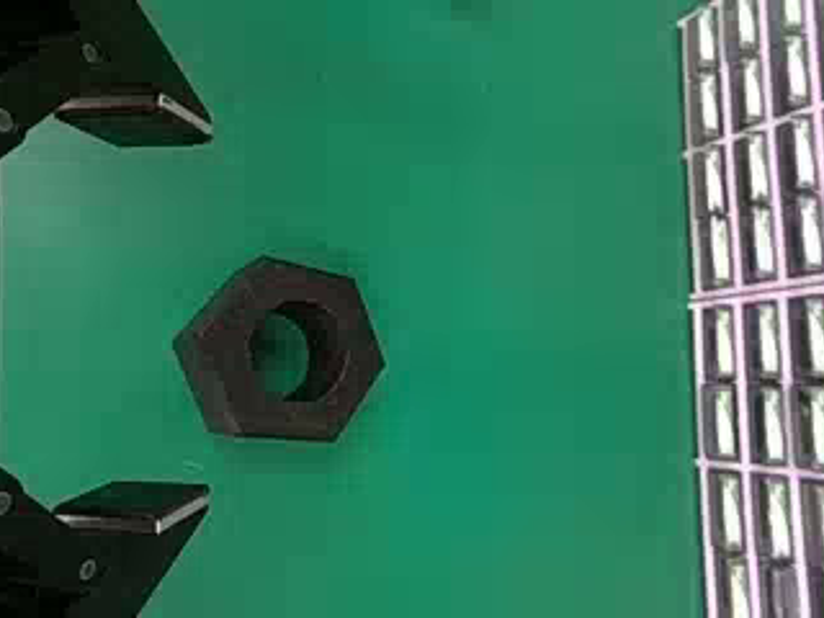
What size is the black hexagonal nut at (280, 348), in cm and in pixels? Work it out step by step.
Physical size ~ 9.9 cm
Edges: (176, 343), (379, 354)
Apparent size = sqrt((379 - 176)**2 + (354 - 343)**2) = 203 px
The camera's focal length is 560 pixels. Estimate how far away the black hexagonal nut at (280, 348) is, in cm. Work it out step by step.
Depth = focal length * physical size / apparent size = 560 * 9.9 / 203 = 27.3 cm
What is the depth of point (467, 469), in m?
0.386
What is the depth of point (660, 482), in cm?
52.4
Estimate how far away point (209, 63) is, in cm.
30.8
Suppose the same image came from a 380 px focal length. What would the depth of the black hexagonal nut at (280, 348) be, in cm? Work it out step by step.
Depth = focal length * physical size / apparent size = 380 * 9.9 / 203 = 18.5 cm
